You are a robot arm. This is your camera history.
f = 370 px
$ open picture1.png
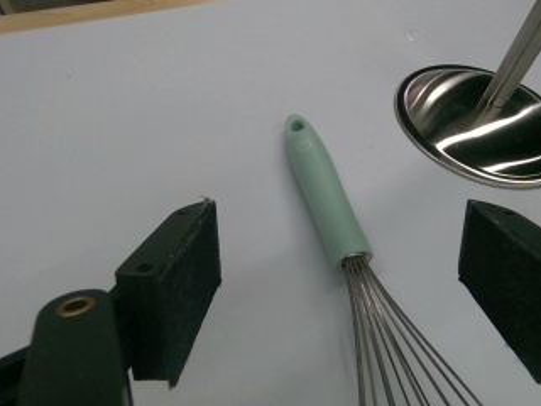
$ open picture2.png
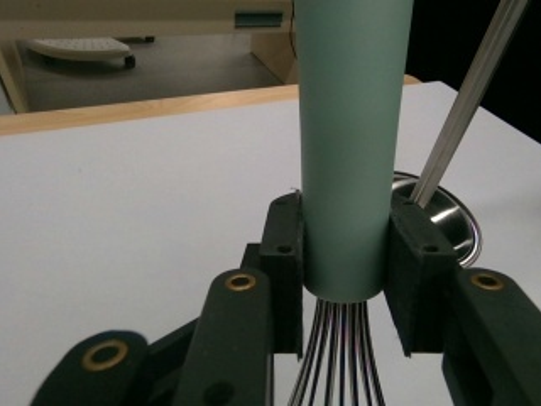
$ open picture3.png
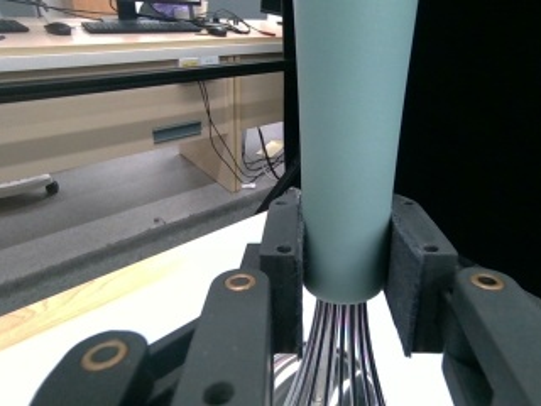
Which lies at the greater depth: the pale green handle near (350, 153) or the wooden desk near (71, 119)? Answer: the wooden desk
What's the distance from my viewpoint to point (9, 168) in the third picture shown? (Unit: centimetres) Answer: 129.1 cm
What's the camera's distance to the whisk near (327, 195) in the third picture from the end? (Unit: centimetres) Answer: 20.4 cm
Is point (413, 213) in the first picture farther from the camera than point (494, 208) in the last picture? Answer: no
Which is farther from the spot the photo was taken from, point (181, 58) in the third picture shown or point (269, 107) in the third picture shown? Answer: point (269, 107) in the third picture shown
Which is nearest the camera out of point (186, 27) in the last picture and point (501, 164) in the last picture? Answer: point (501, 164) in the last picture
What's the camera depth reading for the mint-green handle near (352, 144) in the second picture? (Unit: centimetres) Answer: 7.9 cm
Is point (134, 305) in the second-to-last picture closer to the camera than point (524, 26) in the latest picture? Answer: yes
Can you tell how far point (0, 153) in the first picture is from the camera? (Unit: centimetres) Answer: 25.0 cm
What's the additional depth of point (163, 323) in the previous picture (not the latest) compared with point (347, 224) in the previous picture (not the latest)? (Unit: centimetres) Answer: 17.6 cm
